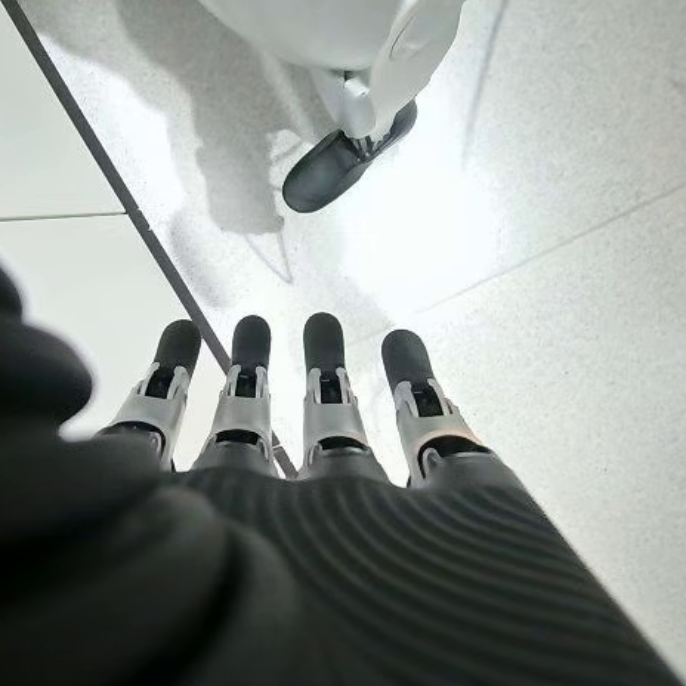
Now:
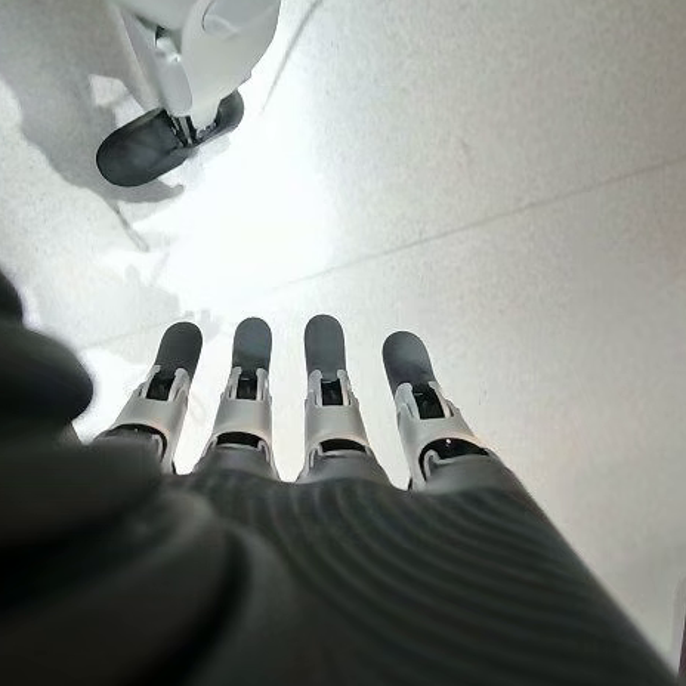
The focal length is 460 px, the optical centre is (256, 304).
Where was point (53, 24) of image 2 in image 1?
[223, 104]
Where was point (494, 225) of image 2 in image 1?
out of view
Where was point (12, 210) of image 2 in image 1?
[212, 266]
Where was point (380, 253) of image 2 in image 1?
[587, 229]
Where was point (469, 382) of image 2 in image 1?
out of view
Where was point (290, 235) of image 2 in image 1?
[471, 233]
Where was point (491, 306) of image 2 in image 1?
out of view
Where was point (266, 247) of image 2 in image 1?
[446, 250]
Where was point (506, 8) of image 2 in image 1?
out of view
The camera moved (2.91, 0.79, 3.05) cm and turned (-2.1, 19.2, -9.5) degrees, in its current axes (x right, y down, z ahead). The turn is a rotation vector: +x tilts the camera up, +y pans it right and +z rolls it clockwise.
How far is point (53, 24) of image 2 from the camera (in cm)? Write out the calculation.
Match in image 1: (223, 104)
Lens distortion: too large to triangulate
Depth ≈ 50.5 cm
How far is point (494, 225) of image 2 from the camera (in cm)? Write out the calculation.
Match in image 1: out of view, so can't triangulate
Depth ≈ 62.2 cm
